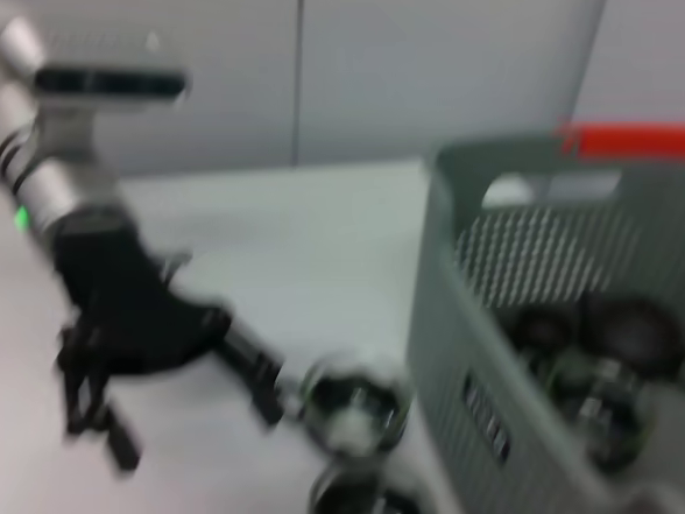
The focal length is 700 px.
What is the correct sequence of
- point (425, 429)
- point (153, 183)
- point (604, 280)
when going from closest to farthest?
point (425, 429) → point (604, 280) → point (153, 183)

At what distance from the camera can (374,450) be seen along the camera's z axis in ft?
1.558

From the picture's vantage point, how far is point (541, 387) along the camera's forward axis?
21.89 inches

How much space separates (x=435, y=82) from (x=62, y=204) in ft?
1.809

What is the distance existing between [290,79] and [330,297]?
277mm

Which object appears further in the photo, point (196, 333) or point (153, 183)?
point (153, 183)

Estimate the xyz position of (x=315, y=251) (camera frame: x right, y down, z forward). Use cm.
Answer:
(-2.7, -0.6, 68.2)

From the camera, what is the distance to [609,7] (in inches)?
31.05

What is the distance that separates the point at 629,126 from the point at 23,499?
490mm

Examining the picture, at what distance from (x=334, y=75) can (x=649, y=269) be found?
386mm

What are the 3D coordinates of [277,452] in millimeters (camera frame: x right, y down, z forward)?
(-45, 136, 492)

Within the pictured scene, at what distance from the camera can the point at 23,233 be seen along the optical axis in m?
0.665

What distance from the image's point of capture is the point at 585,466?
31.7 centimetres

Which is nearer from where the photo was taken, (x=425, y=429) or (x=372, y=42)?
(x=425, y=429)

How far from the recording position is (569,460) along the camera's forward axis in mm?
320

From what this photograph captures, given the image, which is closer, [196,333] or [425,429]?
[196,333]

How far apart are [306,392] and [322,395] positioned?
0.023 meters

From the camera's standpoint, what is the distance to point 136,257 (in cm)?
37.0

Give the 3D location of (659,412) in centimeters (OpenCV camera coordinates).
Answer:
(24.6, 12.0, 55.5)

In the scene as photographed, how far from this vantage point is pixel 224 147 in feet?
2.659

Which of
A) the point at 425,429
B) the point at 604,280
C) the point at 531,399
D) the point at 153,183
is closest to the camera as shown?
the point at 531,399

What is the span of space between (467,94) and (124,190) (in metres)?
0.410

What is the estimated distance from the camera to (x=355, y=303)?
24.62 inches
